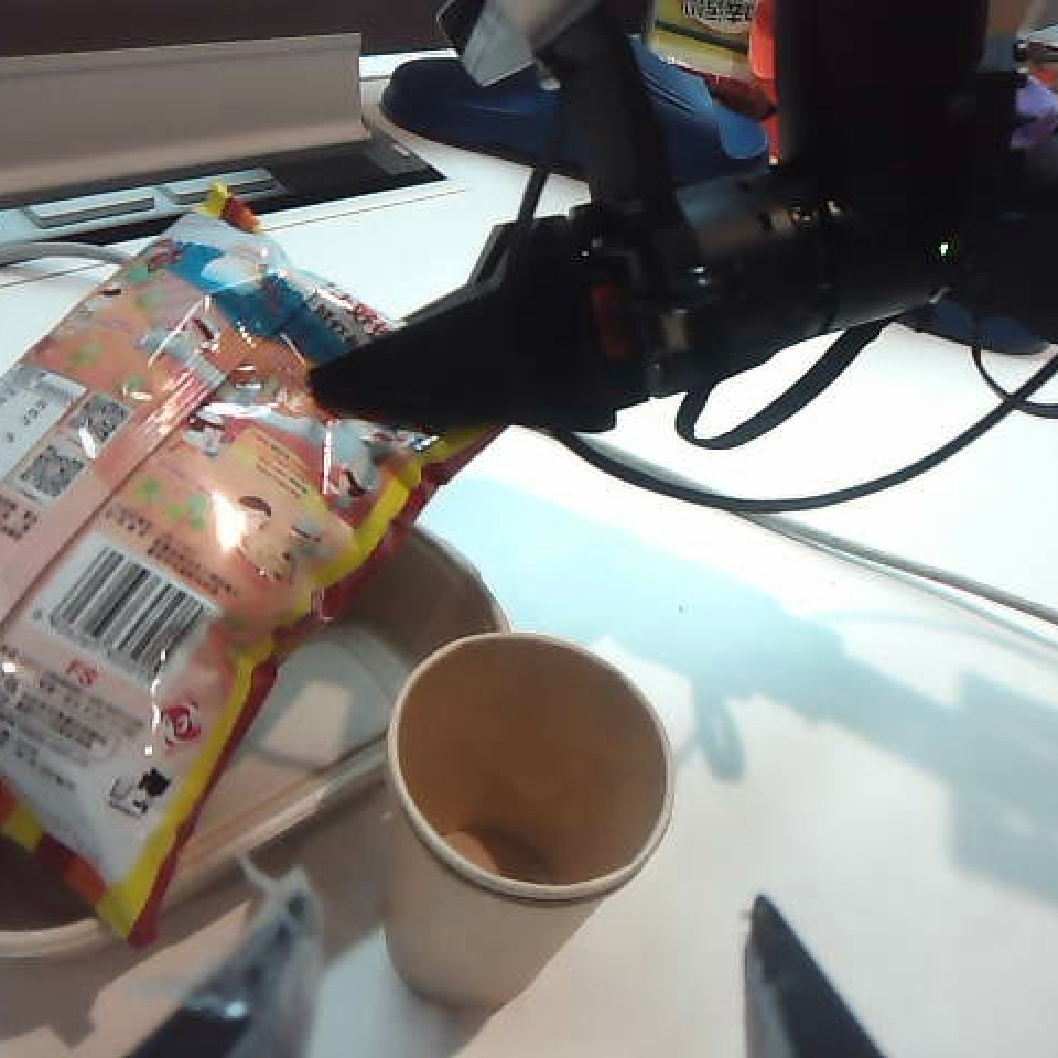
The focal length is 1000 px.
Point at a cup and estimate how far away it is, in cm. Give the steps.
Position in the image: (530, 754)
Endpoints: (527, 984), (531, 636)
Span in the image = √((531 − 527)² + (984 − 636)²) = 348 px
True span ≈ 10.1 cm
Depth = focal length × true span ÷ span in the image = 1000 × 10.1 ÷ 348 = 29.0 cm
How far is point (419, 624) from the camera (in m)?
0.373
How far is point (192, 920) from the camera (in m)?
0.299
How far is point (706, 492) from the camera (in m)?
0.506
